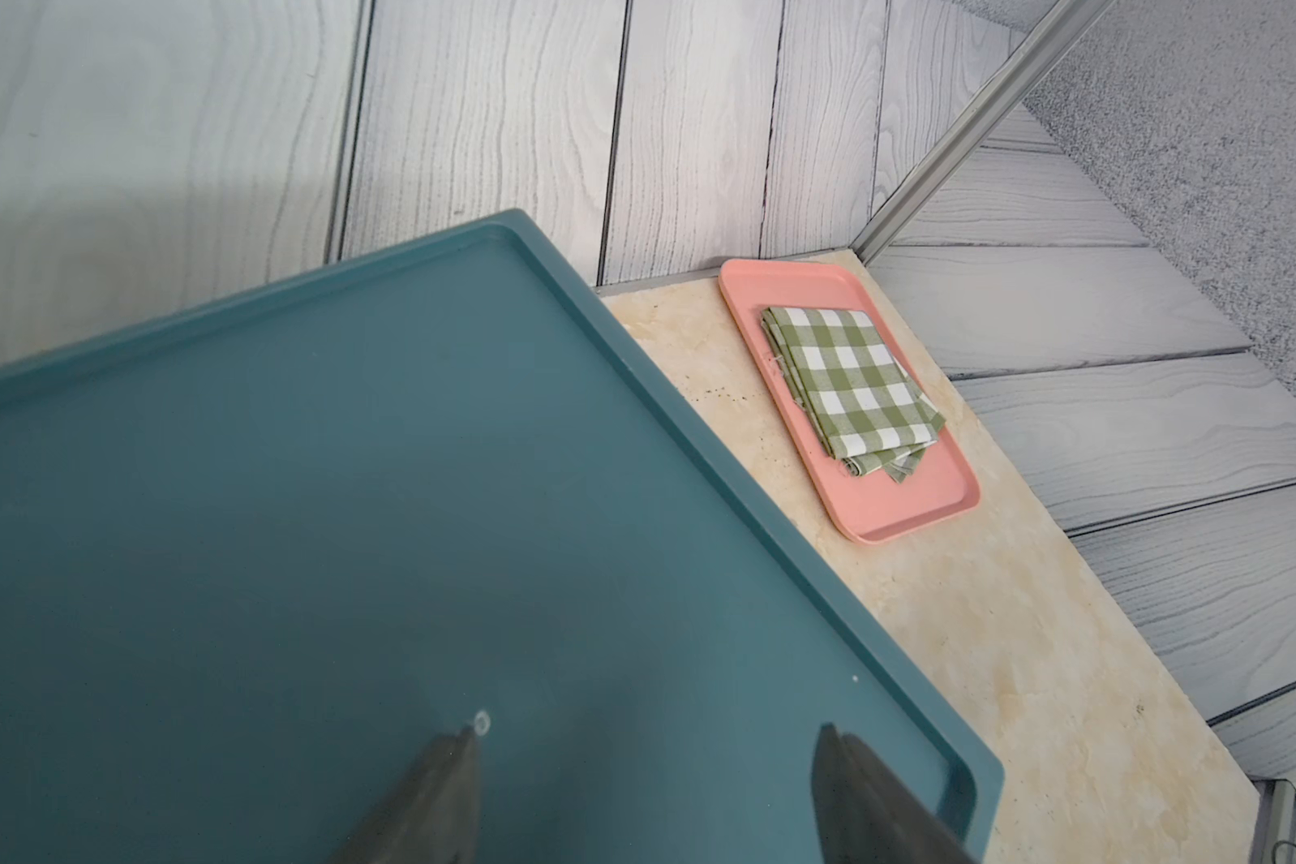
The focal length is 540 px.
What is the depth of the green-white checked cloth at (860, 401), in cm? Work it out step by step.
Physical size ≈ 19.7 cm
Edges: (790, 307), (912, 471)
Size in pixels = √((912 - 790)² + (471 - 307)²) = 204 px
Depth = focal length × physical size / size in pixels = 540 × 19.7 / 204 = 52.1 cm
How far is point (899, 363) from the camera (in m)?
0.598
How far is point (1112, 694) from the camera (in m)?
0.527
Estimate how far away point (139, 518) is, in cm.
9.7
